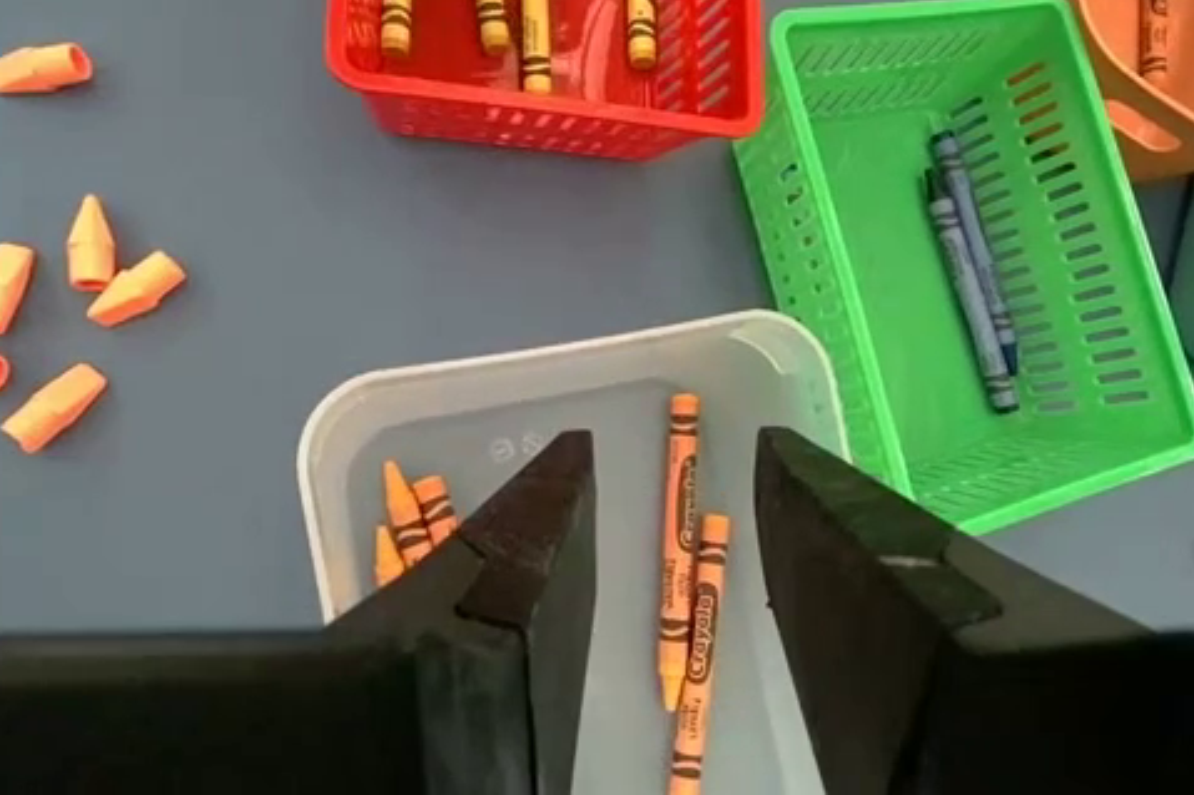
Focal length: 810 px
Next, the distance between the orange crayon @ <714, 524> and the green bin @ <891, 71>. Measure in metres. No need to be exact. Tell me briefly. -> Around 0.16 metres.
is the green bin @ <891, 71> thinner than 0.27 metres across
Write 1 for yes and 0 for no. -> 1
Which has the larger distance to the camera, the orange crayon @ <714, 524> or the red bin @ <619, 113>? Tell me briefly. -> The orange crayon is further away.
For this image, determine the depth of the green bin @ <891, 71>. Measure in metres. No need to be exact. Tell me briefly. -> It's 0.27 metres away.
